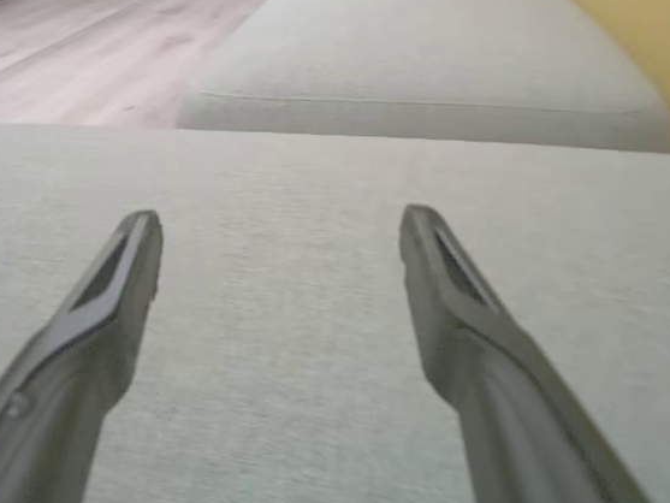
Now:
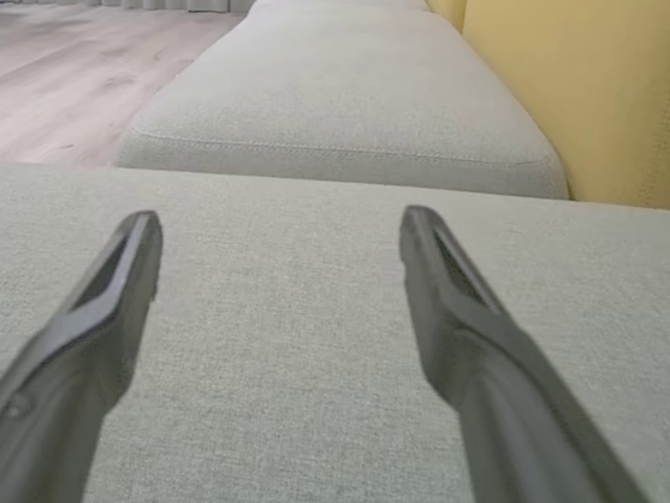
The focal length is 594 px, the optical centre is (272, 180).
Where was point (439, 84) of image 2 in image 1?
[526, 27]
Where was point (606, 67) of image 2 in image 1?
out of view
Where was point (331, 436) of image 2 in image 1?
[441, 452]
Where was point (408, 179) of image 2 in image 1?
[492, 134]
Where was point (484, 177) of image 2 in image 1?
[582, 129]
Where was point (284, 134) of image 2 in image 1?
[355, 87]
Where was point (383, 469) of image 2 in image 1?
hidden
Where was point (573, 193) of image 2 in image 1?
out of view
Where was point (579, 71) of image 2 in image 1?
out of view
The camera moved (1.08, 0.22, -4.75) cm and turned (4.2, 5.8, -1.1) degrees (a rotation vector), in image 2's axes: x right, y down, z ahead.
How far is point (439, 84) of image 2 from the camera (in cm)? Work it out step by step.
Match in image 1: (526, 27)
Lens distortion: small
With the camera's turn undone = (526, 27) rotated by (-4.2, -5.8, 1.1) degrees = (457, 81)
Disparity in x = 457 - 439 = 18 px
Pixels from centre = 457 - 272 = 185 px
Depth = (focal length * move right - pixels from centre * move ahead) / disparity = (594 * 1.08 - 185 * (-4.75)) / 18 = (641.52 - (-878.75)) / 18 = 1520.27 / 18 = 84.5 cm
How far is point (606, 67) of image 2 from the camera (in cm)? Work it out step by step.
Match in image 1: out of view, so can't triangulate
Depth ≈ 66.8 cm
